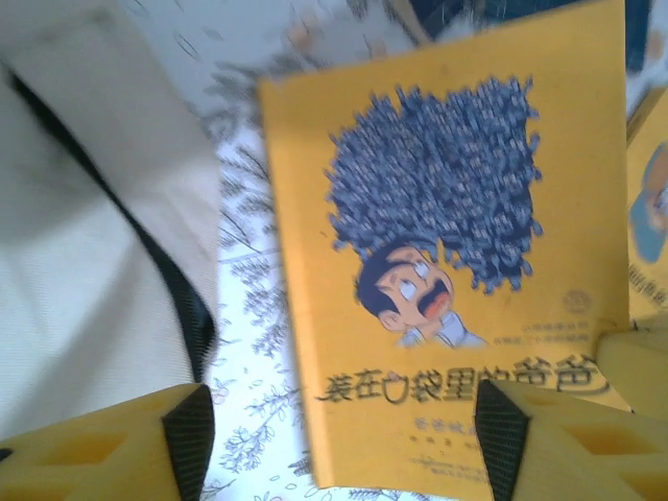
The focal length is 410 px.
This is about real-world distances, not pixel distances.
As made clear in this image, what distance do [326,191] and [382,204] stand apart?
1.09 inches

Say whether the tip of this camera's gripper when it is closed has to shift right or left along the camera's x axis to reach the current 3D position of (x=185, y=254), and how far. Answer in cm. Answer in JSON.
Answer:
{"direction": "left", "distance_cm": 6.4}

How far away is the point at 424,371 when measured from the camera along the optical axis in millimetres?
190

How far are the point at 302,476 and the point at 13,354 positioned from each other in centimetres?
15.3

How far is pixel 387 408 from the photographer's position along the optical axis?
200 millimetres

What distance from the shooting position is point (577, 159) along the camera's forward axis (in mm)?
154

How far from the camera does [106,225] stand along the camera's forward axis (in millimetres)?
157

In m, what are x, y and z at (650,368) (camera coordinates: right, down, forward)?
(0.099, 0.037, 0.128)

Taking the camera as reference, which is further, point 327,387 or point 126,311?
point 327,387

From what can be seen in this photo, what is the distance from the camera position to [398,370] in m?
0.194

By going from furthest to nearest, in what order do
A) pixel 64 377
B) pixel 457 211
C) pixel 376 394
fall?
1. pixel 376 394
2. pixel 457 211
3. pixel 64 377

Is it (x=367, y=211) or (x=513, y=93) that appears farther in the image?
(x=367, y=211)

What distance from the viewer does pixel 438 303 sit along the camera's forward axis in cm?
18.2

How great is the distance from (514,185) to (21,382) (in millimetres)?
198

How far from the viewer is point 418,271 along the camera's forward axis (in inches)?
7.21

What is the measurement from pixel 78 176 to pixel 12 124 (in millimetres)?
25

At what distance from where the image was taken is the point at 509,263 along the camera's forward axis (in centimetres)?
16.9

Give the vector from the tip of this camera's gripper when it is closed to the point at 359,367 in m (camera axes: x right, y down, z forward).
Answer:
(0.009, 0.023, 0.107)

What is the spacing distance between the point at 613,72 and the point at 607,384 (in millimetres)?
119

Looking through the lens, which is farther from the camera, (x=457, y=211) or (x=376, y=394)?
(x=376, y=394)

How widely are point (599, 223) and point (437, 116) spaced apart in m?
0.076

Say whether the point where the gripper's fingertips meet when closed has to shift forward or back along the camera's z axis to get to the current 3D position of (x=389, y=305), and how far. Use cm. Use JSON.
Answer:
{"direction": "forward", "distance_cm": 9.7}

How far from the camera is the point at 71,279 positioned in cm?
15.1

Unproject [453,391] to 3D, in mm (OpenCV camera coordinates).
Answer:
(53, 65, 186)

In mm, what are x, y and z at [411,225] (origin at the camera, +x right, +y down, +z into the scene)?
(33, -11, 180)

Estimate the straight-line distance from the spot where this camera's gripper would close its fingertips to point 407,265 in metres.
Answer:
0.099

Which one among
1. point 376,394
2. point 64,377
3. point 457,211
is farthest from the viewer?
point 376,394
